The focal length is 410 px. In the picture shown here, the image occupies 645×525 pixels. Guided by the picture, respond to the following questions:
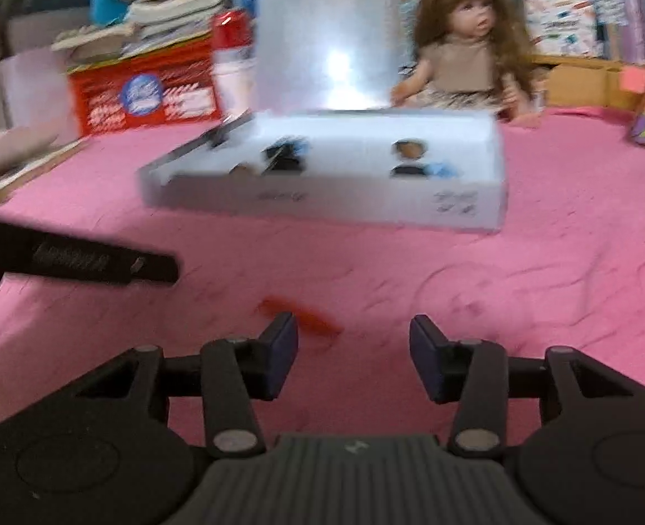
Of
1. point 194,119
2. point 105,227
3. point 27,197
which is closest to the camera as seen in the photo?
point 105,227

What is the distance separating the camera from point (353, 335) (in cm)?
19.2

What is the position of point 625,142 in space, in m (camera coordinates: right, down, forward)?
(0.380, -0.143, 0.403)

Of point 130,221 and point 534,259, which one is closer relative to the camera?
point 534,259

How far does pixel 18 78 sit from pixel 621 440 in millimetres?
893

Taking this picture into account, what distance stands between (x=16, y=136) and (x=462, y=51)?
0.678 m

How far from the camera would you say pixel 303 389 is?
6.63 inches

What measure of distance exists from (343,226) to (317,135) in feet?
0.766

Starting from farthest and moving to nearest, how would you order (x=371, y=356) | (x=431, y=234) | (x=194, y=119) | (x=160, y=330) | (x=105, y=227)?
(x=194, y=119) → (x=105, y=227) → (x=431, y=234) → (x=160, y=330) → (x=371, y=356)

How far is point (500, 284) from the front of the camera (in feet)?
0.692

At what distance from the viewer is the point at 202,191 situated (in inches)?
12.35

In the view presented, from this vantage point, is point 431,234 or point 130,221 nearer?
point 431,234

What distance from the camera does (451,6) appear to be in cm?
43.8

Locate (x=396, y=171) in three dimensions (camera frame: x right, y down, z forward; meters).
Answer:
(0.063, -0.077, 0.344)

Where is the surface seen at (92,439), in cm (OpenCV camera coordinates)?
(-3.7, 2.9, 5.5)

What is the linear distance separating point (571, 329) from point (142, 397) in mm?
184

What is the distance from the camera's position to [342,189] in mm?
272

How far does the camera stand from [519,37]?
46.1 cm

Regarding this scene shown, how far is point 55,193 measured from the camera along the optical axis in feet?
1.409

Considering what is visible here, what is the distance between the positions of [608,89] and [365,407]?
636 mm

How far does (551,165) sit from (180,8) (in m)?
0.612

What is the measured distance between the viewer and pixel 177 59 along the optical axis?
0.626m

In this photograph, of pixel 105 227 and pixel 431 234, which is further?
pixel 105 227
